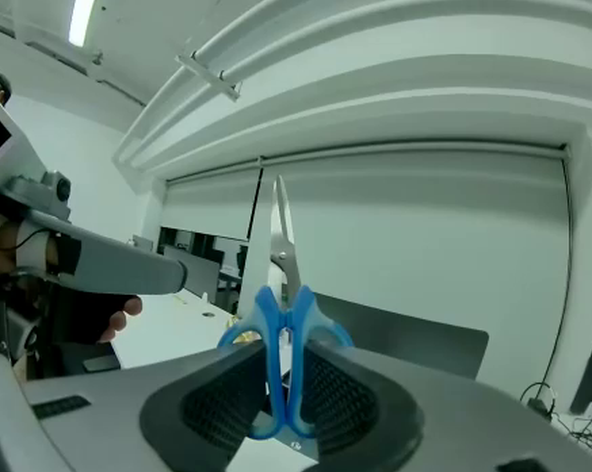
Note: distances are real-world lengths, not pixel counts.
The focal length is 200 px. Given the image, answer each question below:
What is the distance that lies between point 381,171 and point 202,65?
1102 millimetres

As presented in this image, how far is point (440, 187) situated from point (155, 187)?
9.641 feet

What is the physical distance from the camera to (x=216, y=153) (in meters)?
1.509

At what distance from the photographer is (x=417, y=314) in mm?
787

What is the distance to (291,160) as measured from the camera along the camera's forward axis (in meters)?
1.314

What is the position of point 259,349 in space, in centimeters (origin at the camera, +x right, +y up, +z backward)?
(-1.9, -6.0, -9.7)

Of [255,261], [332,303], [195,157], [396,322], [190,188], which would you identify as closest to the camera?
[396,322]

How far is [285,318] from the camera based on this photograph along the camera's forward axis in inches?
4.22

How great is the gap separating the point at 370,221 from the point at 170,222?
7.352ft

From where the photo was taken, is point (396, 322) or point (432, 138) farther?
point (432, 138)

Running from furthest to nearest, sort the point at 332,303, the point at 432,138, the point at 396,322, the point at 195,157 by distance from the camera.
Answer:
the point at 195,157 > the point at 432,138 > the point at 332,303 > the point at 396,322

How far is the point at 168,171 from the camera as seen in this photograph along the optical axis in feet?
6.842

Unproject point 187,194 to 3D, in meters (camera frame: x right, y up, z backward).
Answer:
(-1.185, 0.469, -2.064)

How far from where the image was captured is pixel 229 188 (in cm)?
165.3

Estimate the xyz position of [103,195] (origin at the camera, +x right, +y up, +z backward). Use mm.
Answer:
(-2686, 600, -2196)

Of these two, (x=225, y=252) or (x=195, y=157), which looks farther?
(x=225, y=252)

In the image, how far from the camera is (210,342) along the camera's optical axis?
68.6 centimetres

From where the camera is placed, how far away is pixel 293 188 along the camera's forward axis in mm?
1291

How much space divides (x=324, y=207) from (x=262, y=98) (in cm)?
78.8

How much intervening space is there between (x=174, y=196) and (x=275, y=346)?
2682 millimetres

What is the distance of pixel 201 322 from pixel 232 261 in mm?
1727

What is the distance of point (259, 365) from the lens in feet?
0.315

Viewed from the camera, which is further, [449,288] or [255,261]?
[255,261]
